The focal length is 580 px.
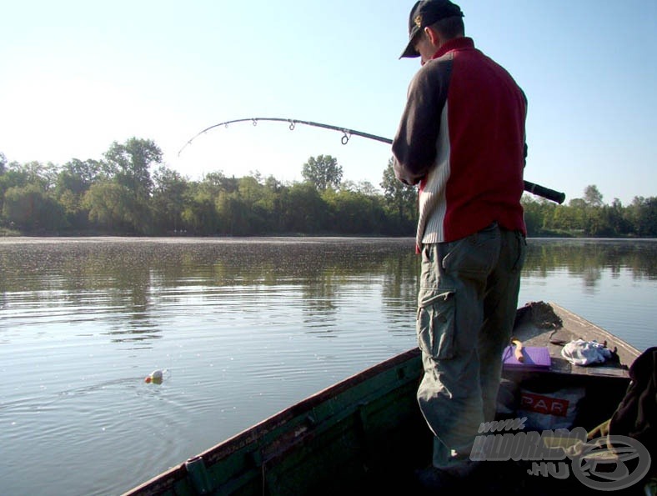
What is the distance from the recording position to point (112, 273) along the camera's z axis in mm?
22219

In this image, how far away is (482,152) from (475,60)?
0.47m

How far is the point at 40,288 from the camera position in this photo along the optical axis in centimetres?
1730

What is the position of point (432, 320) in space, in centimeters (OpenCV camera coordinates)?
(49, 34, 273)

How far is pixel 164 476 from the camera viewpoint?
2609mm

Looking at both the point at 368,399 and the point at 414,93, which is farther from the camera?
the point at 368,399

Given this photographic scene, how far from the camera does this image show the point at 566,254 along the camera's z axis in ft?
144

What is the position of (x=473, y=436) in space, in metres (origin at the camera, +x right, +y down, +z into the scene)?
(0.71, 0.92, 2.82)

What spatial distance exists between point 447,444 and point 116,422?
15.7 ft

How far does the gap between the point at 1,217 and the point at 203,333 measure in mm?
72877

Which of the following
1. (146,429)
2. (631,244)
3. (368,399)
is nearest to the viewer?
(368,399)

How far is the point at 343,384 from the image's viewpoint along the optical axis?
3828 mm

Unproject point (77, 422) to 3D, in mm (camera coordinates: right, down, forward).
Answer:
(-2786, 1938, 6445)

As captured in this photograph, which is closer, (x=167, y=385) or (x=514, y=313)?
(x=514, y=313)

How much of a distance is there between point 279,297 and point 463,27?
13445 millimetres

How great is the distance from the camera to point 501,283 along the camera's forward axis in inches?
113

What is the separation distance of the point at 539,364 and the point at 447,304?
6.68ft

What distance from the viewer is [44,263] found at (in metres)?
25.8

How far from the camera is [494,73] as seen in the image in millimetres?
2814

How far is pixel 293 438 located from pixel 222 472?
545 mm

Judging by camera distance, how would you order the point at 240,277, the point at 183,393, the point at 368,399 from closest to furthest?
the point at 368,399
the point at 183,393
the point at 240,277

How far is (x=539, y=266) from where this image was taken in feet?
100

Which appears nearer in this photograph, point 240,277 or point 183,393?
point 183,393
